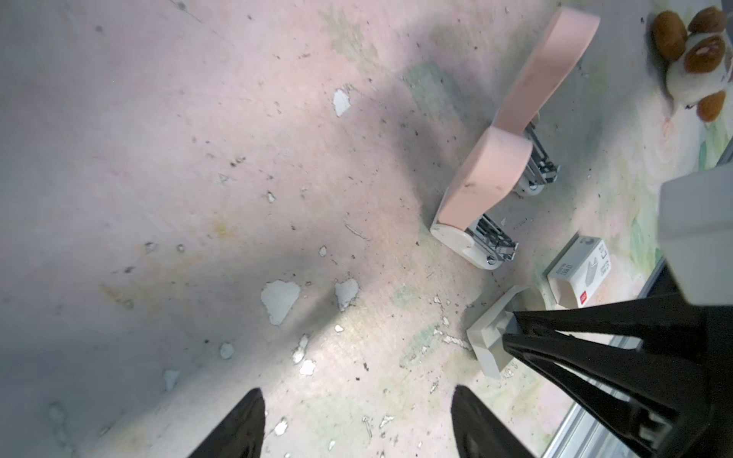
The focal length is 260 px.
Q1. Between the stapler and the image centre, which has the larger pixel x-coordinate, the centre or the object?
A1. the object

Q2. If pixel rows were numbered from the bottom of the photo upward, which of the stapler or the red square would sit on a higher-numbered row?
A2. the stapler

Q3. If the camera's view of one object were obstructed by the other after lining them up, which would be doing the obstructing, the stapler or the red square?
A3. the stapler

